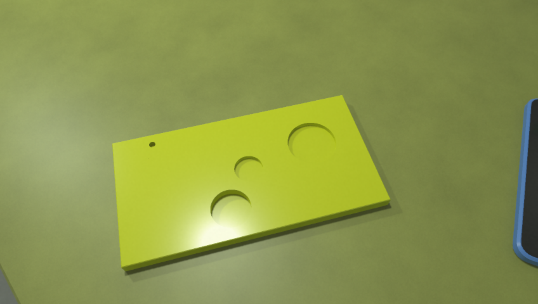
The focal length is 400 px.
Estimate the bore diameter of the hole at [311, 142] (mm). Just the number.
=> 37
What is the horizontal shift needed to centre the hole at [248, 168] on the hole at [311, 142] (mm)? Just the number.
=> 52
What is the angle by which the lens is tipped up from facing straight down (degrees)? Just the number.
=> 31
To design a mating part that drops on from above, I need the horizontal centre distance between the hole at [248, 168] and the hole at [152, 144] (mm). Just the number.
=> 76
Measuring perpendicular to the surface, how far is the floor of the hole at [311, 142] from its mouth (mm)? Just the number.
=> 4
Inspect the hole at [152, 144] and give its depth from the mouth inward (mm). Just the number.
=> 4
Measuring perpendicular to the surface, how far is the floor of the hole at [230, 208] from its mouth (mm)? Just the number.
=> 7
